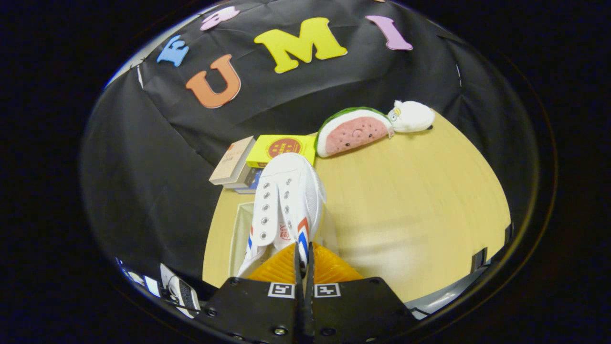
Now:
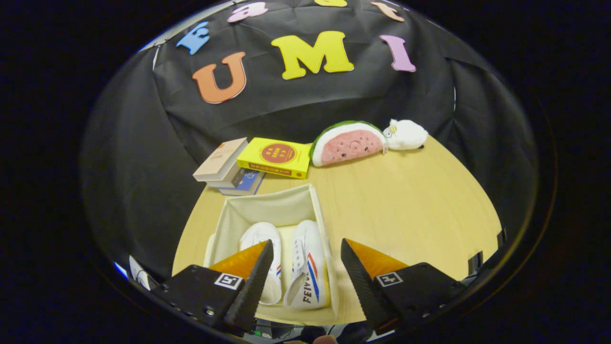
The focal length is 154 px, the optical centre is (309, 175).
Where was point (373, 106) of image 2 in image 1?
[376, 88]
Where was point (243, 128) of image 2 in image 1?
[249, 126]
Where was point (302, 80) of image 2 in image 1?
[296, 71]
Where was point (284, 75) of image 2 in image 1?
[277, 69]
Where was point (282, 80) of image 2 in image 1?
[276, 74]
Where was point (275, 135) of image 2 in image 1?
[281, 130]
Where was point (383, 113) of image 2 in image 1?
[387, 94]
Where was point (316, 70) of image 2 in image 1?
[308, 60]
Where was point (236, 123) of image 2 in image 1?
[241, 123]
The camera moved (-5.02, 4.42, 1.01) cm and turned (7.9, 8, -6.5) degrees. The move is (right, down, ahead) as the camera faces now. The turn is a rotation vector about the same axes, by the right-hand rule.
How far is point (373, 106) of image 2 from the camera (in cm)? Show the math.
Match in image 1: (376, 88)
Lens distortion: too large to triangulate
Depth ≈ 69.3 cm
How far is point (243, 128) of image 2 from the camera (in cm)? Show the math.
Match in image 1: (249, 126)
Lens distortion: too large to triangulate
Depth ≈ 74.6 cm
